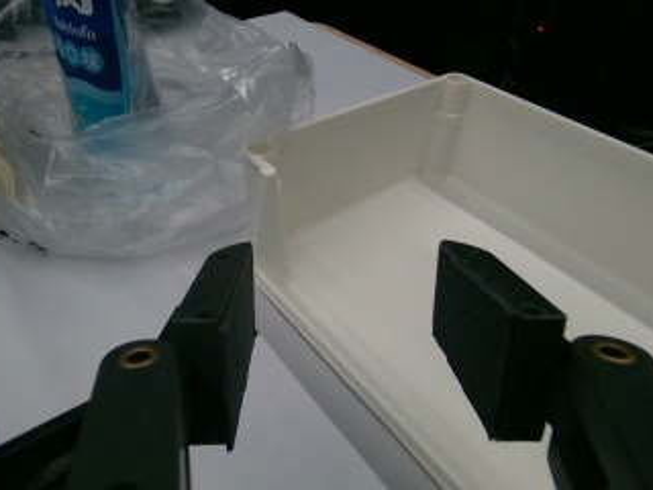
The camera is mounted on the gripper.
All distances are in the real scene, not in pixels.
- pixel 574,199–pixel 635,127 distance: 170 centimetres
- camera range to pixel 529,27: 178 centimetres
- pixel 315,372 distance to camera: 24 centimetres
